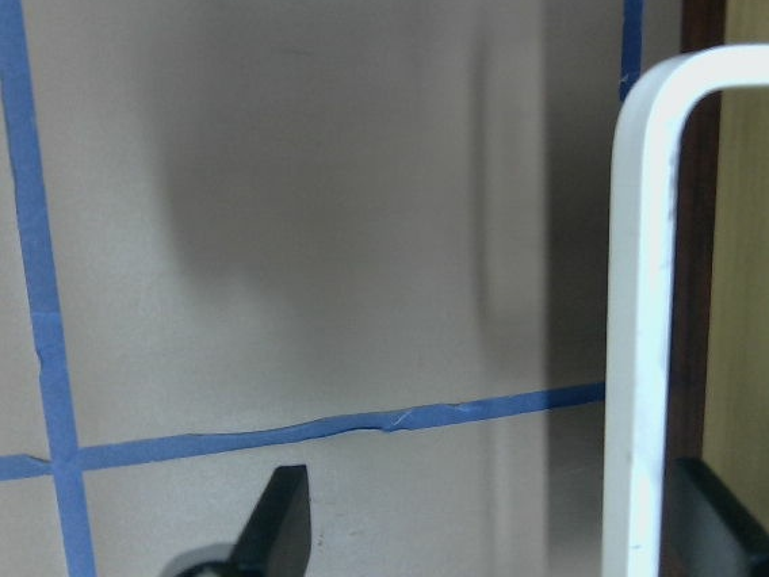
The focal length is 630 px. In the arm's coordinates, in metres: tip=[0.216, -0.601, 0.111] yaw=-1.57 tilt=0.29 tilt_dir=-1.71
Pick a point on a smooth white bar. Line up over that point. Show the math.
Smooth white bar: at (642, 305)
Spot straight below the gripper: (391, 347)
Offset right in the picture ≈ 0.019 m
Offset up in the picture ≈ 0.053 m
Picture right, in the arm's axes = (cos(yaw), sin(yaw)) = (cos(-1.57), sin(-1.57)) = (0.001, -1.000)
Picture up, in the arm's axes = (-sin(yaw), cos(yaw)) = (1.000, 0.001)
Move = offset right * picture right + offset up * picture up = 0.019 * (0.001, -1.000) + 0.053 * (1.000, 0.001) = (0.053, -0.019) m
New position = tip + move = (0.216, -0.601) + (0.053, -0.019) = (0.269, -0.620) m
Distance to move = sqrt(0.053^2 + (-0.019)^2) = 0.056 m
Lined up before moving (within 0.02 m)? 0.056 >= 0.02, so no
